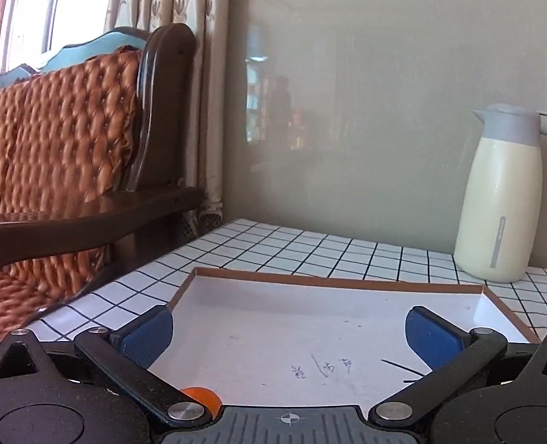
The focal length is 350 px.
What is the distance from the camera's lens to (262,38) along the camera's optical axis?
2.197ft

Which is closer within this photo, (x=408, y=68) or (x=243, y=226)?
(x=408, y=68)

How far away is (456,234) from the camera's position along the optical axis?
0.604 metres

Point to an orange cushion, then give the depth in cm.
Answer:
(53,143), 67.1 cm

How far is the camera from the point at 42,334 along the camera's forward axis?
11.28 inches

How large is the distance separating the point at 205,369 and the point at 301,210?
47.8cm

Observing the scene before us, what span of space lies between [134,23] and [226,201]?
0.475 metres

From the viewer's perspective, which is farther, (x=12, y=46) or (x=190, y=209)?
(x=12, y=46)

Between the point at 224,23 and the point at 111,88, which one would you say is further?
the point at 224,23

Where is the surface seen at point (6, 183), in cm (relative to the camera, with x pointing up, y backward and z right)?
(10.2, -75.5, -72.0)

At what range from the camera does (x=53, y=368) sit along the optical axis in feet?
0.220

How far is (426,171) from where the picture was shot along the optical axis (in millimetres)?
606

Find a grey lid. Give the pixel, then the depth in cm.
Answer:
(510,125), 42.0 cm

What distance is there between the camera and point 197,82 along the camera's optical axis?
2.245 ft

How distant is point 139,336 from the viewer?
0.105m

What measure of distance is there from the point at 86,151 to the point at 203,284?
44.1 cm

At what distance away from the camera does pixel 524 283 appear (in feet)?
1.500

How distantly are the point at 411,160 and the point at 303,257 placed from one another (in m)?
0.275

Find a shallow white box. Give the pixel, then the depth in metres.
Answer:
(281,313), 0.370 metres

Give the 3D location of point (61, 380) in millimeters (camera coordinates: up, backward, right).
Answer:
(-35, -63, -48)
